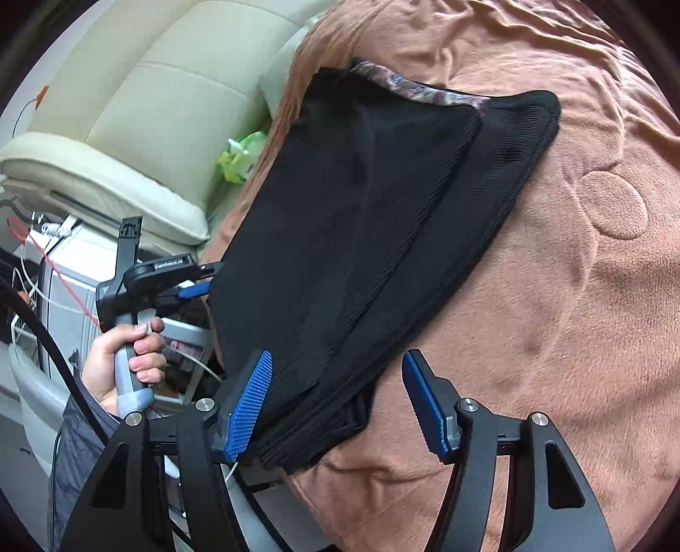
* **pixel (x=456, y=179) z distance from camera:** 5.9 inches.
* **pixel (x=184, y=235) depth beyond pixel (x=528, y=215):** 14.0 inches.
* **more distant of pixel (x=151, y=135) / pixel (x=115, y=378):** Pixel (x=151, y=135).
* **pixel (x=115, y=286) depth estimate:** 9.4 inches.
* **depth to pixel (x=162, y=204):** 17.1 inches.
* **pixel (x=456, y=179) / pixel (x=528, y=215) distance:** 2.0 inches.
